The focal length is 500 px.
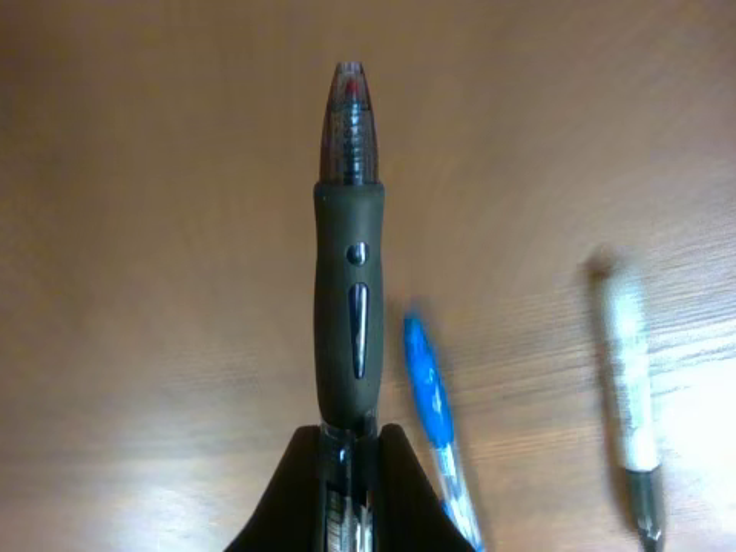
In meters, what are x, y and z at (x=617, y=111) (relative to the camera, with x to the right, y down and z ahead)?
(0.093, -0.062, 0.188)

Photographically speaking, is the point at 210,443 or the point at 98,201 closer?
the point at 98,201

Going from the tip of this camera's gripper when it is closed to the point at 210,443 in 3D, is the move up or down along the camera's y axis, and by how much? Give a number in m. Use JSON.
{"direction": "down", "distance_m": 0.041}

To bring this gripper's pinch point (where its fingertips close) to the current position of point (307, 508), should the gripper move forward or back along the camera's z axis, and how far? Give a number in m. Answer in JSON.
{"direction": "back", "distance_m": 0.030}

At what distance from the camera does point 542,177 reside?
19.3 cm

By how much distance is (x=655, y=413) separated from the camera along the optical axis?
0.721 feet

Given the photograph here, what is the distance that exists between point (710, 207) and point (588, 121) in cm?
6.2

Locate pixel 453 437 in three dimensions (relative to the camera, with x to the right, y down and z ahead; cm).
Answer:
(3.7, 7.1, 22.0)

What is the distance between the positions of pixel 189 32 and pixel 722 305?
23.7cm

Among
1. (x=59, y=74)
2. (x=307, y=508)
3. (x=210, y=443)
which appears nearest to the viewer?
(x=307, y=508)

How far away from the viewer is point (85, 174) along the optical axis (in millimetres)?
190

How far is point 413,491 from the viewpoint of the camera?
0.219ft

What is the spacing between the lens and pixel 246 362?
210mm

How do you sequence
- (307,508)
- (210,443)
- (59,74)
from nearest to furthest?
(307,508) → (59,74) → (210,443)

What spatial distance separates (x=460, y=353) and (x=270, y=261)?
0.288ft

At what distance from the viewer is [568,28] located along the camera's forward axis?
0.591 ft

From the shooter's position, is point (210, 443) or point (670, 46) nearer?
point (670, 46)

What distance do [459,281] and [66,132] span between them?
0.16 meters

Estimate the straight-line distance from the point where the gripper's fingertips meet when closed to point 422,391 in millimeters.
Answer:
118

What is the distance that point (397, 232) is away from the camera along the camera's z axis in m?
0.20

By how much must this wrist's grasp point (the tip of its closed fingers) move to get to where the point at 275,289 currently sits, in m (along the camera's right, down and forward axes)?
(-0.035, -0.029, 0.107)

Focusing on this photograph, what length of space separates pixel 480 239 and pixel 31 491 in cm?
23.2

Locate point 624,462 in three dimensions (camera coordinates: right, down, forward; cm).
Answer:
(11.6, 8.5, 22.6)

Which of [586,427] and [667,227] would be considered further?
[586,427]

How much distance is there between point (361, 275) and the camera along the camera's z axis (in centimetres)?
8.6

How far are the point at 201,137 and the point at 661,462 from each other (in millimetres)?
243

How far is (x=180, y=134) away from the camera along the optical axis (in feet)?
0.61
